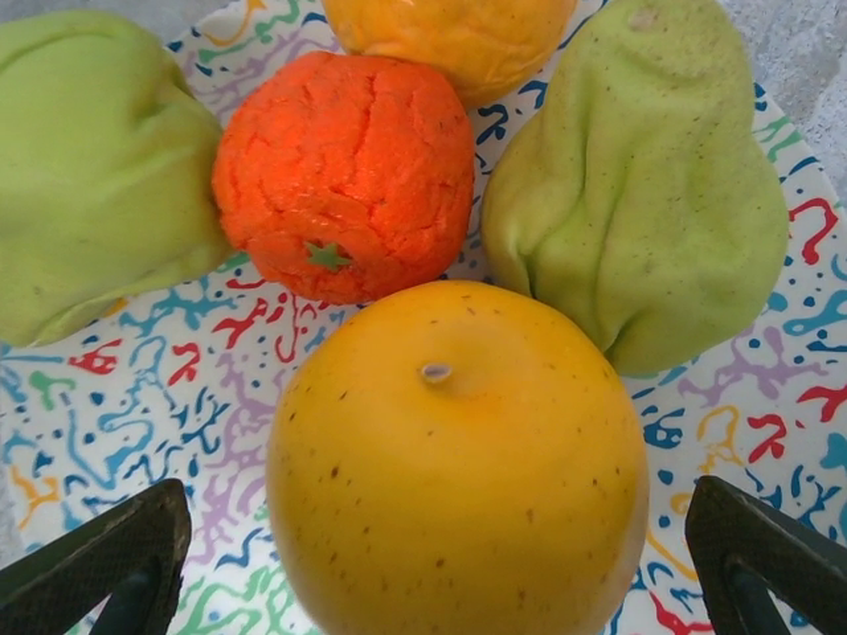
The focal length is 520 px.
The round speckled multicoloured plate at column 166, row 389 would vanish from the frame earliest under a pan in which direction, right or left?
right

Using clock directions with 12 straight ahead, is the matte yellow-green pear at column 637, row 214 nearer 3 o'clock or 9 o'clock for someone in front of the camera facing it?
9 o'clock

